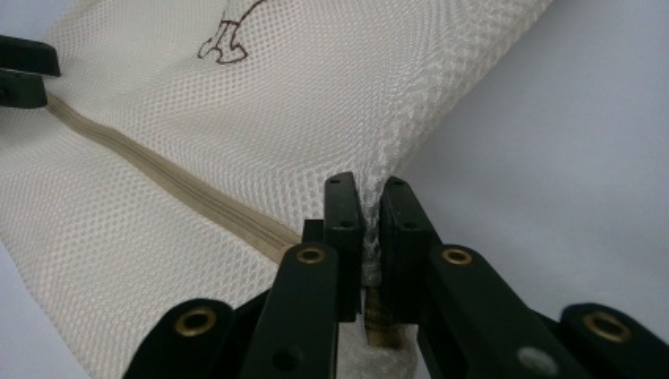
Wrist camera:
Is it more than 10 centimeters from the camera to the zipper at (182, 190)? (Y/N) Y
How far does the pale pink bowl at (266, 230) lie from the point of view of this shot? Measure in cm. no pale pink bowl in this image
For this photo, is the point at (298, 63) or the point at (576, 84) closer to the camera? point at (576, 84)
